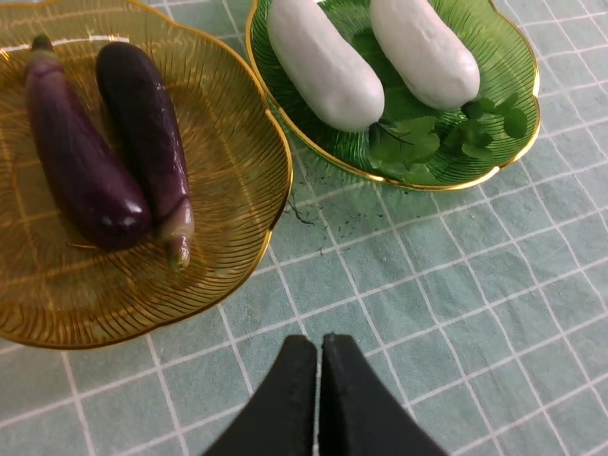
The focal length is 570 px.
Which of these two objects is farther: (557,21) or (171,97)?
(557,21)

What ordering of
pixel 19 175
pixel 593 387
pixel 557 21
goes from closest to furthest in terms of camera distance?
pixel 19 175
pixel 593 387
pixel 557 21

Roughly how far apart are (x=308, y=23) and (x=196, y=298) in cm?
22.2

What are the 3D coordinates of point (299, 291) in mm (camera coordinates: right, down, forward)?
(-3, 44, 396)

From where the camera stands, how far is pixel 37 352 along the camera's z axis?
1.111ft

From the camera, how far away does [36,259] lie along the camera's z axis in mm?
360

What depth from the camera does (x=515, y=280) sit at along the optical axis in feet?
1.455

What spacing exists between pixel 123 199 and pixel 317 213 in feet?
0.470

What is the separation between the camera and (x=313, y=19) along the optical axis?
0.432 m

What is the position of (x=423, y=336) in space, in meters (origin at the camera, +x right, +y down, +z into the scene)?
(0.085, 0.077, 0.404)

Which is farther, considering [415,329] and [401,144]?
[401,144]

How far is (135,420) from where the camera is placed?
33.7 cm

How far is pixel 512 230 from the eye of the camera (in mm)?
462

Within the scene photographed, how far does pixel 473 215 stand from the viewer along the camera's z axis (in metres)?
0.461

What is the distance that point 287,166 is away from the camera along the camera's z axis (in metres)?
0.389

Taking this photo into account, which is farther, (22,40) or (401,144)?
(401,144)

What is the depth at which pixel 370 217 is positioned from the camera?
17.07 inches

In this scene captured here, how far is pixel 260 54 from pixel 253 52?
0.71 inches

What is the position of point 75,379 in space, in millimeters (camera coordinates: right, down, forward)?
(-135, 89, 338)

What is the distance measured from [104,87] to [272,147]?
4.69 inches

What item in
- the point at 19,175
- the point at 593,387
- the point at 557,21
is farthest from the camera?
the point at 557,21

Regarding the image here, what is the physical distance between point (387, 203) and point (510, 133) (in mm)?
120

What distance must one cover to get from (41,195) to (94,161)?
0.188 ft
